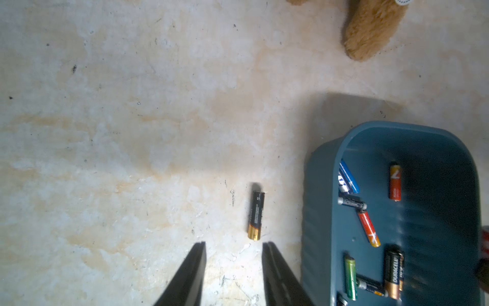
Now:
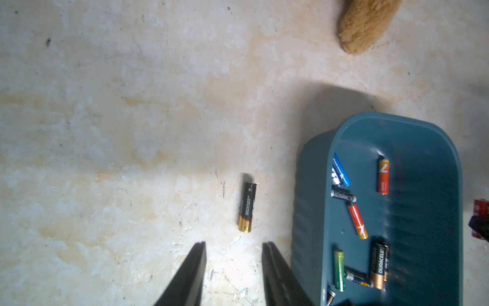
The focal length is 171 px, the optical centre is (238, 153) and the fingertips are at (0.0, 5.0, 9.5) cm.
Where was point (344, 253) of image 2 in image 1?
[355, 261]
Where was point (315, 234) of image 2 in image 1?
[323, 242]
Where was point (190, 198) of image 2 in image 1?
[201, 207]
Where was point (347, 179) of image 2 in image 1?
[357, 186]
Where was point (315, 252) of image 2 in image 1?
[323, 259]
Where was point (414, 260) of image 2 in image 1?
[431, 269]
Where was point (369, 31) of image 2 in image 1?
[374, 38]
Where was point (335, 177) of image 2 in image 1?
[344, 184]
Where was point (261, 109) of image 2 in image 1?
[267, 119]
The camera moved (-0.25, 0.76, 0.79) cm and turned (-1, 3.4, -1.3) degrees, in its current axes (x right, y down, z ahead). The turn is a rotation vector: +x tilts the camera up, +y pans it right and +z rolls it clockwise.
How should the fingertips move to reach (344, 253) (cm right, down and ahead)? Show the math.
Same point in image 1: (355, 261)
Lens distortion: small
Corrected for the turn = (355, 261) rotated by (1, -3.4, 1.3) degrees = (337, 255)
Shift in x = 337 − 344 = -7 px, too small to triangulate
Depth by eye ≈ 21.4 cm
Right of the camera ≈ 13.3 cm
Down from the camera ≈ 11.7 cm
From the fingertips = (right, down, depth) − fingertips = (13.3, 11.7, 21.4) − (0.0, 5.0, 9.5) = (13.3, 6.7, 11.9) cm
Between the fingers? no
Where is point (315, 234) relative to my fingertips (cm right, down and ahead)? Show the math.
Same point in image 1: (323, 242)
Lens distortion: small
Corrected for the turn = (323, 242) rotated by (1, -3.4, 1.3) degrees = (308, 238)
Shift in x = 308 − 315 = -7 px, too small to triangulate
Depth by eye ≈ 15.3 cm
Right of the camera ≈ 6.9 cm
Down from the camera ≈ 6.8 cm
From the fingertips = (right, down, depth) − fingertips = (6.9, 6.8, 15.3) − (0.0, 5.0, 9.5) = (6.9, 1.8, 5.8) cm
Between the fingers? no
